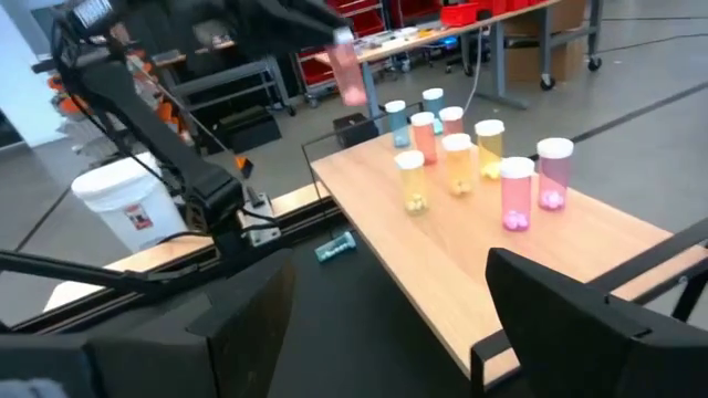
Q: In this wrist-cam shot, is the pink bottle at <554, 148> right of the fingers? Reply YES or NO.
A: YES
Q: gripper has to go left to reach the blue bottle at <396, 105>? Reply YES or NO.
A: NO
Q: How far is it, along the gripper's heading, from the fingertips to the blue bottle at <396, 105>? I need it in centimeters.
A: 40.2 cm
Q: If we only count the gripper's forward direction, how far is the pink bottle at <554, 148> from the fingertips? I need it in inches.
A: 7.8 in
